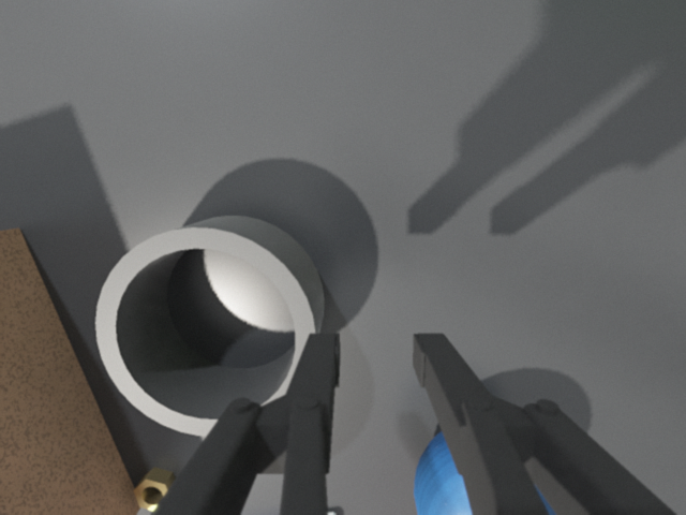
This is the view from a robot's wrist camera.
* **the nut at (150, 494) distance to camera:** 239 millimeters
* **distance from camera to the spot at pixel (12, 176):** 208 millimeters
* **farther object (the spot at pixel (309, 175) | the spot at pixel (352, 499)):** the spot at pixel (352, 499)
